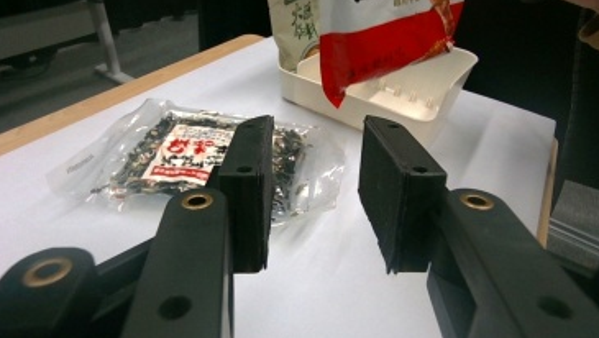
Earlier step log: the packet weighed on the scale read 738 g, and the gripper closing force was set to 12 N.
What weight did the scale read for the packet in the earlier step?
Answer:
The scale read 738 g.
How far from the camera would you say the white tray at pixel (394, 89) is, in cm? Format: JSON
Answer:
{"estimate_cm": 53.7}
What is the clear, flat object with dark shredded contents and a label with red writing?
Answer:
It is a clear plastic packet of dark, shredded-looking food.
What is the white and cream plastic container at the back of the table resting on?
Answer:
It is resting on the white surface of the table.
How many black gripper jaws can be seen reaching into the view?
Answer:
Two jaws.
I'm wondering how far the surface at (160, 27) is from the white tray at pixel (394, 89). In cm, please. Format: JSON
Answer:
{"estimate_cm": 238.4}
